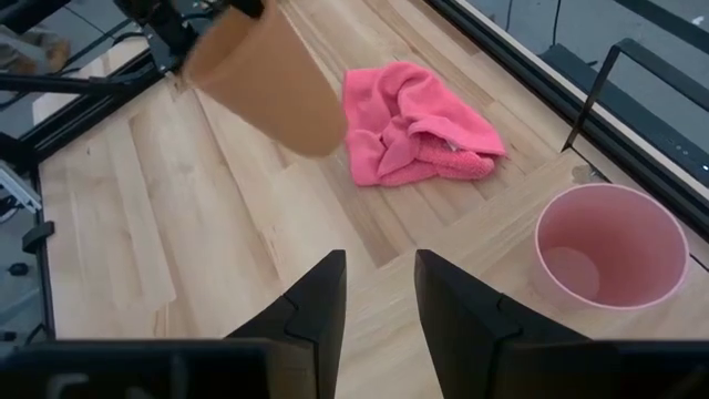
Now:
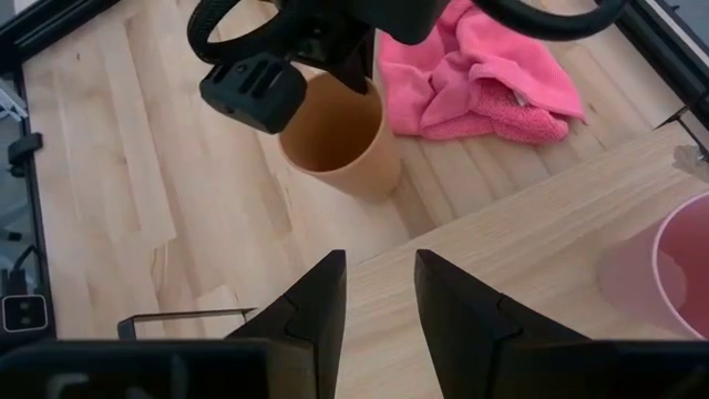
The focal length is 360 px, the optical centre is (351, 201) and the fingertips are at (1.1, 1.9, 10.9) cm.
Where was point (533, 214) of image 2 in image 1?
[473, 233]
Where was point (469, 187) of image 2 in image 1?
[423, 220]
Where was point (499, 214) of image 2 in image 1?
[448, 236]
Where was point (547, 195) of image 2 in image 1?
[485, 216]
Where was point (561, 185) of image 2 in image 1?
[494, 207]
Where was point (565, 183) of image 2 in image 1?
[497, 205]
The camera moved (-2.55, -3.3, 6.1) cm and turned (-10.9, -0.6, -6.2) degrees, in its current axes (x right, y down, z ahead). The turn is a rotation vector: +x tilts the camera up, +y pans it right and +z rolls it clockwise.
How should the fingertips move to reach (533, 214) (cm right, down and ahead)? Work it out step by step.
In image 1: (473, 233)
Lens distortion: small
With the camera's turn undone = (473, 233) rotated by (10.9, 0.6, 6.2) degrees = (476, 178)
Disparity in x = 476 - 533 = -57 px
Pixels from centre = 476 - 351 = 125 px
Depth = (focal length × move right - pixels from centre × move ahead) / disparity = (360 × (-2.55) - 125 × 6.1) / (-57) = (-918 - 762.5) / (-57) = -1680.5 / (-57) = 29.5 cm
Right of the camera ≈ 15.1 cm
Down from the camera ≈ 1.0 cm
Offset = (right, down, depth) - fingertips = (15.1, 1.0, 29.5) - (1.1, 1.9, 10.9) = (14.0, -0.9, 18.6) cm
Between the fingers? no
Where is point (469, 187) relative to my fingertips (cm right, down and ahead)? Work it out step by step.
In image 1: (423, 220)
Lens distortion: small
With the camera's turn undone = (423, 220) rotated by (10.9, 0.6, 6.2) degrees = (429, 159)
Disparity in x = 429 - 469 = -40 px
Pixels from centre = 429 - 351 = 78 px
Depth = (focal length × move right - pixels from centre × move ahead) / disparity = (360 × (-2.55) - 78 × 6.1) / (-40) = (-918 - 475.8) / (-40) = -1393.8 / (-40) = 34.8 cm
Right of the camera = (x - centre x) × depth / focal length = (469 - 351) × 34.8 / 360 = 11.4 cm
Down from the camera = (y - centre y) × depth / focal length = (187 - 201) × 34.8 / 360 = -1.4 cm
Offset = (right, down, depth) - fingertips = (11.4, -1.4, 34.8) - (1.1, 1.9, 10.9) = (10.3, -3.3, 23.9) cm
Between the fingers? no
